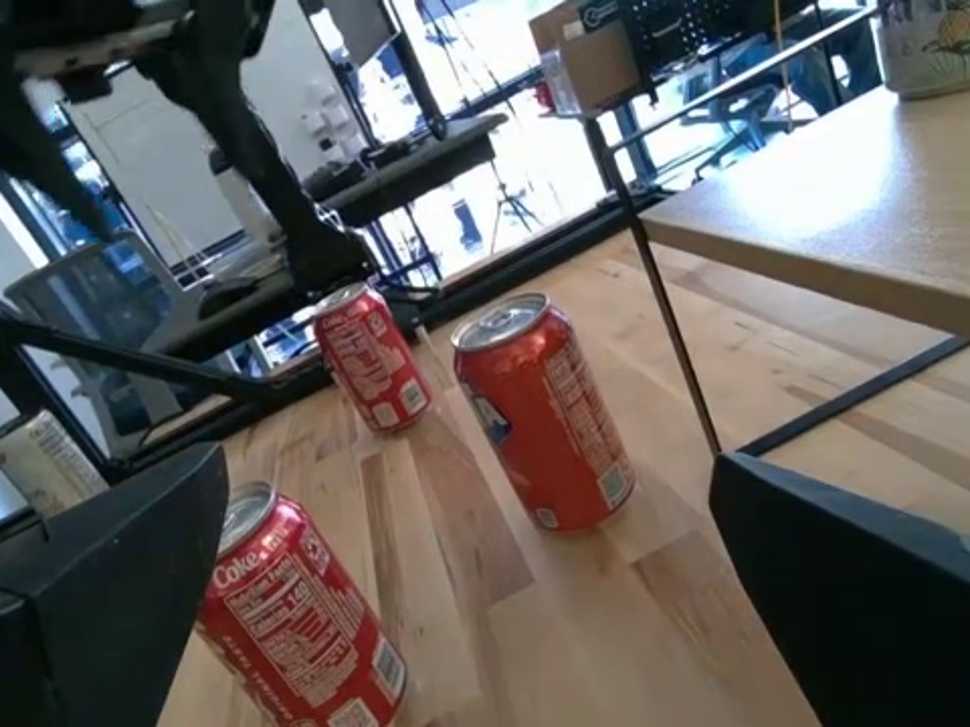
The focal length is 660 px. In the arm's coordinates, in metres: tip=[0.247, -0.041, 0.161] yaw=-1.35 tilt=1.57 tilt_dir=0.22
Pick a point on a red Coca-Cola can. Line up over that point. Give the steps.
Red Coca-Cola can: at (524, 376)
Going straight down, the gripper lands: below the picture
Gap right in the picture ≈ 0.007 m
Gap up in the picture ≈ 0.202 m
Picture right, in the arm's axes = (cos(yaw), sin(yaw)) = (cos(-1.35), sin(-1.35)) = (0.219, -0.976)
Picture up, in the arm's axes = (-sin(yaw), cos(yaw)) = (0.976, 0.219)
Move = gap right × picture right + gap up × picture up = 0.007 × (0.219, -0.976) + 0.202 × (0.976, 0.219) = (0.199, 0.037) m
Goal = tip + move = (0.247, -0.041) + (0.199, 0.037) = (0.446, -0.004) m
Length of the move = √(0.199² + 0.037²) = 0.202 m
Lined up before the move (within 0.02 m)? 0.202 ≥ 0.02, so no
